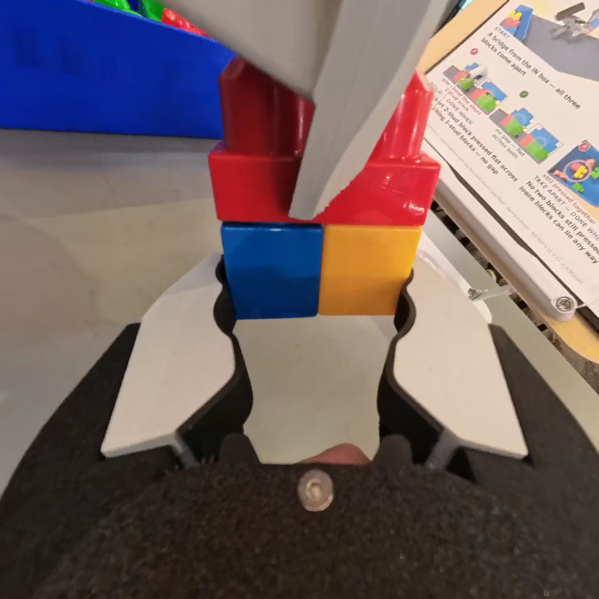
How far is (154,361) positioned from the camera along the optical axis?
0.080 metres

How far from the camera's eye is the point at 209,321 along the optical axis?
0.300ft

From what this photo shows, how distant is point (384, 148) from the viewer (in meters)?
0.080

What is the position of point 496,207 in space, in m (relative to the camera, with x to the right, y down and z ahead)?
(0.174, -0.082, 0.251)

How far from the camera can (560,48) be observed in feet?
0.763

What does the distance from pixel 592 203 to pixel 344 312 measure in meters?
0.262

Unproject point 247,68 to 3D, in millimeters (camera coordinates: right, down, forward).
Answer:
(-12, -56, 70)

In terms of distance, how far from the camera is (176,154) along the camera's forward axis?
1.008 feet

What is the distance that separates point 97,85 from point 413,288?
288 mm

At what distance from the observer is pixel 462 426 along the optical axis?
0.062 m

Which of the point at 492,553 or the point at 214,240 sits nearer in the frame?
the point at 492,553

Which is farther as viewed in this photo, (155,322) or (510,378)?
(155,322)

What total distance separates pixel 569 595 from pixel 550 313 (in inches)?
10.42

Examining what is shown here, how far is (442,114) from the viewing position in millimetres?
267

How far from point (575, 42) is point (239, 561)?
39.8 cm

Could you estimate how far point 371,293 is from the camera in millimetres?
109

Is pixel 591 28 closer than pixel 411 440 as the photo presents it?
No
